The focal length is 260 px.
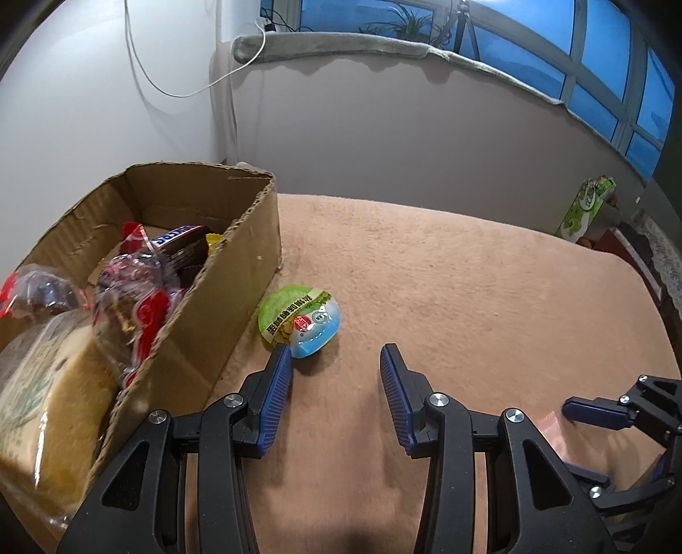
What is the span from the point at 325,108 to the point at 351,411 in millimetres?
597

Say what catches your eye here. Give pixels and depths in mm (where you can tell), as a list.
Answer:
- bread loaf (47, 384)
- cardboard box (239, 298): 122 mm
- green carton (586, 209)
- table (469, 277): 181 mm

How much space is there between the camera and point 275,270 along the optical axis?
0.566 feet

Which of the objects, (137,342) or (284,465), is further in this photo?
(284,465)

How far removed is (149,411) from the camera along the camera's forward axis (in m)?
0.063

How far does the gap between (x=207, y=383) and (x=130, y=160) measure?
0.355m

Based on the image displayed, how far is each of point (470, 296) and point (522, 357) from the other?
5.8cm

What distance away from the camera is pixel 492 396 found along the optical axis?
4.82 inches

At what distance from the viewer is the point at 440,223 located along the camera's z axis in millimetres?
222

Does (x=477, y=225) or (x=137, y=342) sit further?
(x=477, y=225)

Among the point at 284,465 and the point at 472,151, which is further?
the point at 472,151

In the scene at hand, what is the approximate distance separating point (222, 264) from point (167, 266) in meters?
0.039

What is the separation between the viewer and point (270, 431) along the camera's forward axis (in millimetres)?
73

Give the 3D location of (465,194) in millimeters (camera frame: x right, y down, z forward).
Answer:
(361, -249, 641)

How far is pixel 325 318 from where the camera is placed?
12.9cm

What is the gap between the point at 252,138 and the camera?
55.6 cm

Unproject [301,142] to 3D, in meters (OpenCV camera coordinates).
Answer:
(-0.083, -0.341, 0.564)

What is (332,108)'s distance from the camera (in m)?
0.498
